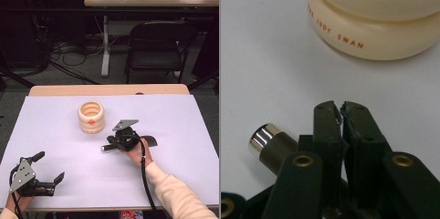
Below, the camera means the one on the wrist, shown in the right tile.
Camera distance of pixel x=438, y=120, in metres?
Somewhere near 0.148 metres.
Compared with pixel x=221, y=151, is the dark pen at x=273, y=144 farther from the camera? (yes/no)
No
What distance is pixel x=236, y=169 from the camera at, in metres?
It's about 0.130 metres away.
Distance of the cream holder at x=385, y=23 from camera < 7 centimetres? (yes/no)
No
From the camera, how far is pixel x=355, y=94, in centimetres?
Looks like 15.8 centimetres.
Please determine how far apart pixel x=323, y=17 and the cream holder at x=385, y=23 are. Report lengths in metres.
Close to 0.039 metres.
